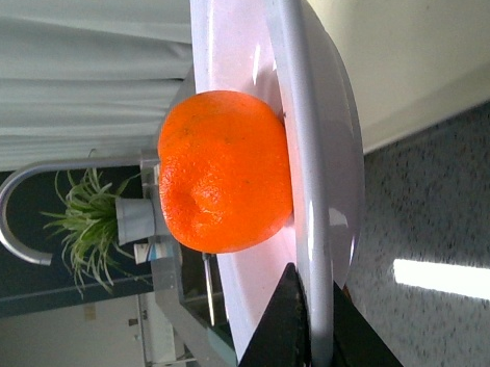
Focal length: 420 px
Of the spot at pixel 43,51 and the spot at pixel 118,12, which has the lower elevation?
the spot at pixel 118,12
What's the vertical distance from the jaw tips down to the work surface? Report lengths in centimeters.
about 13.2 cm
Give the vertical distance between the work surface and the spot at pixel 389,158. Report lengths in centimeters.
about 0.0 cm
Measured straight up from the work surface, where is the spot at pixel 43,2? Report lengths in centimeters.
about 21.2 cm
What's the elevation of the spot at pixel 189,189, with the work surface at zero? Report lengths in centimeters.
about 14.6 cm
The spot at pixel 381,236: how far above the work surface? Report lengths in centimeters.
about 0.0 cm
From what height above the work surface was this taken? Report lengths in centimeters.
about 17.3 cm
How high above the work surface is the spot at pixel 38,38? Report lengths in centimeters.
about 23.3 cm
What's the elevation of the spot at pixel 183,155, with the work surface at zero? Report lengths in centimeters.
about 14.6 cm
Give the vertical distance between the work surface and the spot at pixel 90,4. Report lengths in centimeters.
about 16.2 cm
